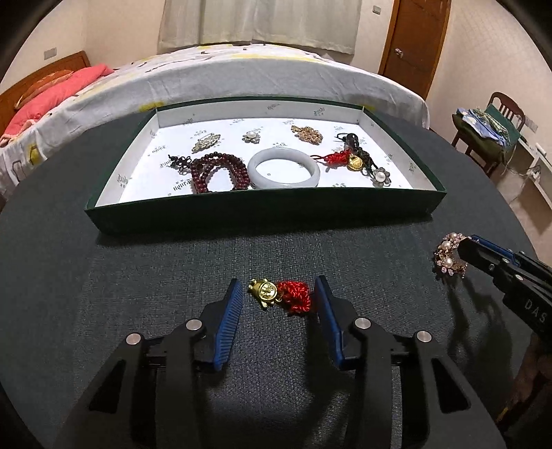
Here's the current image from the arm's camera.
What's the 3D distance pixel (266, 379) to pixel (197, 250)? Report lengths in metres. approximately 0.096 m
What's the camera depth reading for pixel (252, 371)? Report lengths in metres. approximately 0.097 m
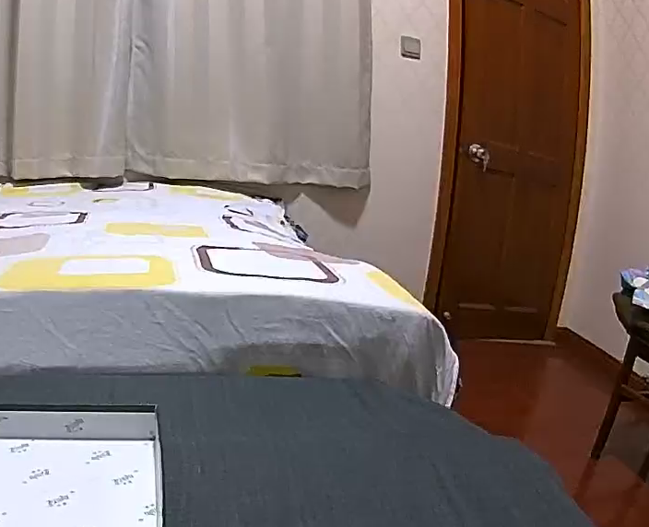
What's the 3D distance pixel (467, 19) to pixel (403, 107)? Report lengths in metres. approximately 0.517 m
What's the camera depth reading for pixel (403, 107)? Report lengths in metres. approximately 2.260 m
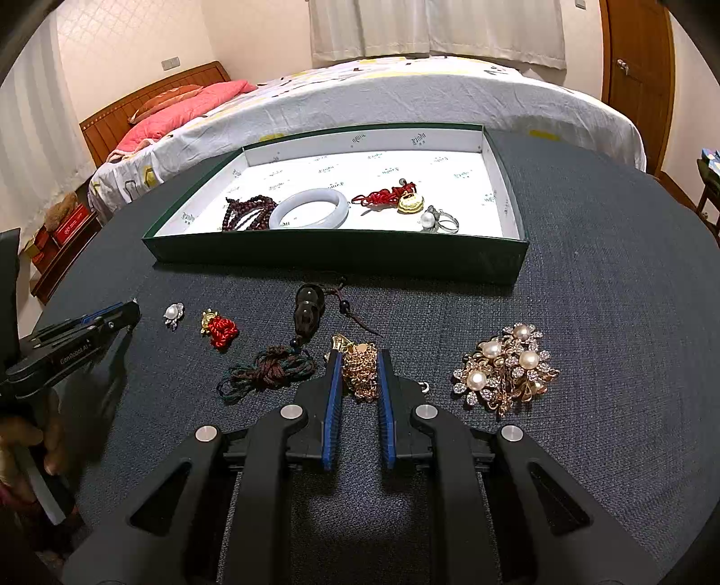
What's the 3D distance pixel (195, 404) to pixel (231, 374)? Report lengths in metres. approximately 0.033 m
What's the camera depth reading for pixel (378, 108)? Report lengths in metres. approximately 0.449 m
